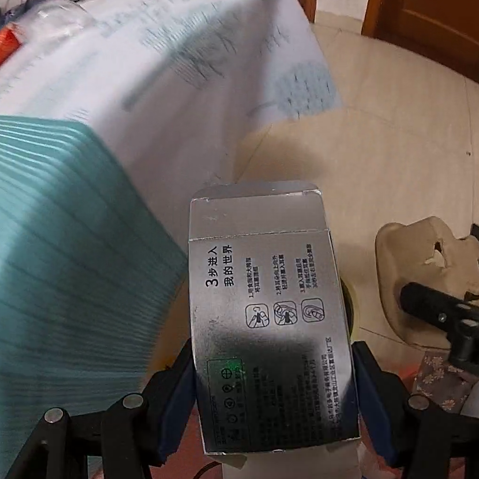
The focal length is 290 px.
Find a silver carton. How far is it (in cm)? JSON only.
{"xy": [271, 350], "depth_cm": 10.6}
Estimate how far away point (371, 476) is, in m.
0.710
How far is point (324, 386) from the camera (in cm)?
10.1
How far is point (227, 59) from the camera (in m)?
0.202
